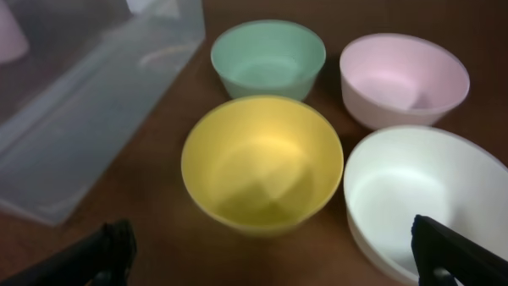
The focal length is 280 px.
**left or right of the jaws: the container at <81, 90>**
left

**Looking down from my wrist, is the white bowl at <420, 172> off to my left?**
no

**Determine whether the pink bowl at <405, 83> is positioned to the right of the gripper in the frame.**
yes

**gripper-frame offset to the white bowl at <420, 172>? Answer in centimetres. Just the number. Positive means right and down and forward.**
(13.4, 6.0, 13.3)

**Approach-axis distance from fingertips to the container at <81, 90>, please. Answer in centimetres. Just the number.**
13.2

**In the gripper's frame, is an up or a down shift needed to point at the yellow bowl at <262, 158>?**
down

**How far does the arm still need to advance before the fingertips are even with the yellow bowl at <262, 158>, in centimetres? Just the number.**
15.6

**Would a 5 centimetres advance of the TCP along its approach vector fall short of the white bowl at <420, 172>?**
yes

